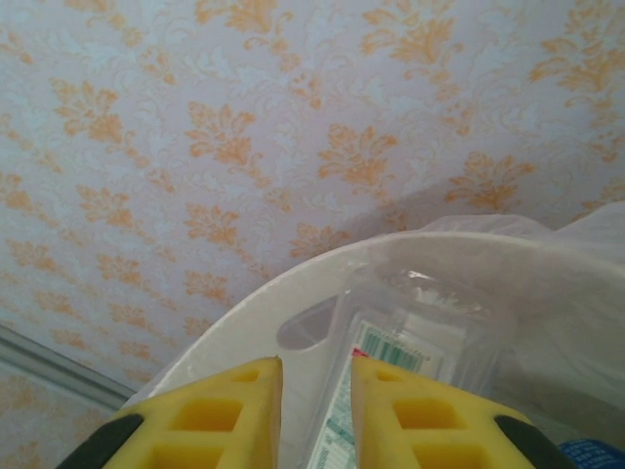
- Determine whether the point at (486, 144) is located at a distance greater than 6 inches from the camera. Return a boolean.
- true
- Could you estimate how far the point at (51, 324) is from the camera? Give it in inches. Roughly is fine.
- 20 inches
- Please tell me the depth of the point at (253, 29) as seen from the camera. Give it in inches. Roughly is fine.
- 8 inches
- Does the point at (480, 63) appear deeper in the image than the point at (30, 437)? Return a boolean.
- false
